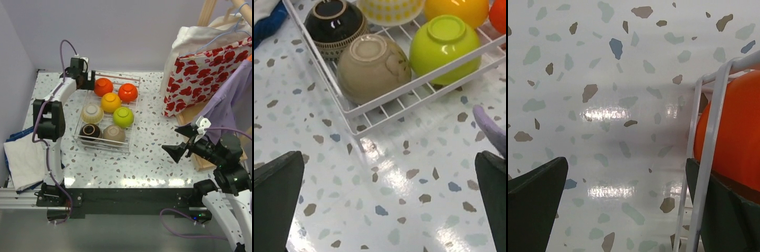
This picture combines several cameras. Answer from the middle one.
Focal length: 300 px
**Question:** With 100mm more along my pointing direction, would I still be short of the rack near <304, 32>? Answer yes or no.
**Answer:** Yes

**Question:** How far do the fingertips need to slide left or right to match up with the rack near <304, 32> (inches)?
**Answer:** Laterally, the rack near <304, 32> lies away from the gripper tips by 5.0in left.

